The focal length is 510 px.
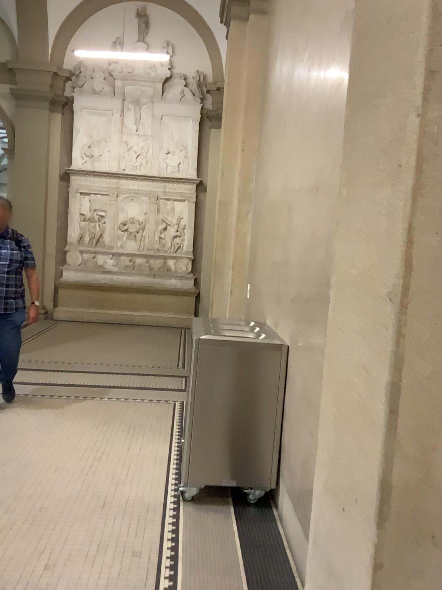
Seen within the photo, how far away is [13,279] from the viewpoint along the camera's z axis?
173 inches

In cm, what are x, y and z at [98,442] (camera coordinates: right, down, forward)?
(-93, 112, 388)

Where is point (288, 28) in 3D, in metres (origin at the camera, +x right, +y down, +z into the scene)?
(0.47, -1.88, 3.60)

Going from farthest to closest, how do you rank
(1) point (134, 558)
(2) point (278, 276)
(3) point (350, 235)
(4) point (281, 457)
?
(2) point (278, 276)
(4) point (281, 457)
(1) point (134, 558)
(3) point (350, 235)

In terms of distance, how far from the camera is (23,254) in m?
4.50

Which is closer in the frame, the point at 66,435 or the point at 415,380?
the point at 415,380

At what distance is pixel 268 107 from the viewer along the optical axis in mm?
4419

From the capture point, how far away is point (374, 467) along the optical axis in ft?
3.83

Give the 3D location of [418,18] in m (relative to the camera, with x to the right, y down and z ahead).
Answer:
(0.43, -0.60, 1.10)

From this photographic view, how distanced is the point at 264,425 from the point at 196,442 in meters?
0.42

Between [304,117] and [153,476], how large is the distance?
96.5 inches

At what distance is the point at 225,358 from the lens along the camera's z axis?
3.05 m

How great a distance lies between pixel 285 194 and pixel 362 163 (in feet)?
7.15

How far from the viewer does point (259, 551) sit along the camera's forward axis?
2.64 metres

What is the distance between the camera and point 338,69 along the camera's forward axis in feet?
8.30

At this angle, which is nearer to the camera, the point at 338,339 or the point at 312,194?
the point at 338,339

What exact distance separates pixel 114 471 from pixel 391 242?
9.26ft

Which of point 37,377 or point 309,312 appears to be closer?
point 309,312

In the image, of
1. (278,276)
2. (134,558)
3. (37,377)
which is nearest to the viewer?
(134,558)

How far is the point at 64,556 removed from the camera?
247cm

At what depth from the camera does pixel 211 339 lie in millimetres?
3035

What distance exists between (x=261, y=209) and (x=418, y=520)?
3599mm

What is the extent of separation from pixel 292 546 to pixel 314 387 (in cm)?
68
